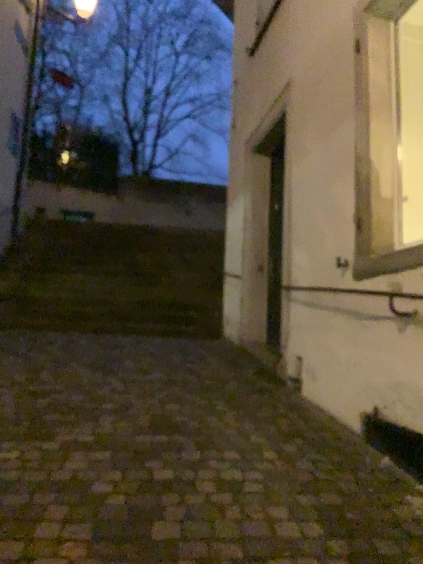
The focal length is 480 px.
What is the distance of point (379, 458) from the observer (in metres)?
2.27

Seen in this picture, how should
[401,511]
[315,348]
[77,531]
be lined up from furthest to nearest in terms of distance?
[315,348] > [401,511] > [77,531]

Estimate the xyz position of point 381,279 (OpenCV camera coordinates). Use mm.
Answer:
(896, 21, 2504)

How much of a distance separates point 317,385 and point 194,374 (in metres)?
0.99

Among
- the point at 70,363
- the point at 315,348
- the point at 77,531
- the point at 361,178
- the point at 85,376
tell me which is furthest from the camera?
the point at 70,363

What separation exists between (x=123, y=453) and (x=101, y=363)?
1.81 m

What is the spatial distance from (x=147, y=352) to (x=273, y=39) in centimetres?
318

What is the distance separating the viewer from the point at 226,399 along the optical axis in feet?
10.1

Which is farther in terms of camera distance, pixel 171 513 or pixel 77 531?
pixel 171 513

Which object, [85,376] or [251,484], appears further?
[85,376]

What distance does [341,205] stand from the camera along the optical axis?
297cm

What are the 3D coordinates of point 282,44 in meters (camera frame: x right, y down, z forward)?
(0.64, -2.07, 4.25)

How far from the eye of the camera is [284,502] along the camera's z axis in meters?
1.78

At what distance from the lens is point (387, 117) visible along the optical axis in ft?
9.43

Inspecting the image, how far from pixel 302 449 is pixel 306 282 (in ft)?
4.57

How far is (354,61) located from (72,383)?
2749 millimetres

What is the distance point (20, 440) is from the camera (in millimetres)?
2230

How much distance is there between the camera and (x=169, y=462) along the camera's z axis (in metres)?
2.05

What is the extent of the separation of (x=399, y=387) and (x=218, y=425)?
0.95 metres

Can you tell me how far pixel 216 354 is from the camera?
14.6 feet

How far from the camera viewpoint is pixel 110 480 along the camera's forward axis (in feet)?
6.11

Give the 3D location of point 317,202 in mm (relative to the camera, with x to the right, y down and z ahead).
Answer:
(745, -511, 3330)

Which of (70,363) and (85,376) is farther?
(70,363)
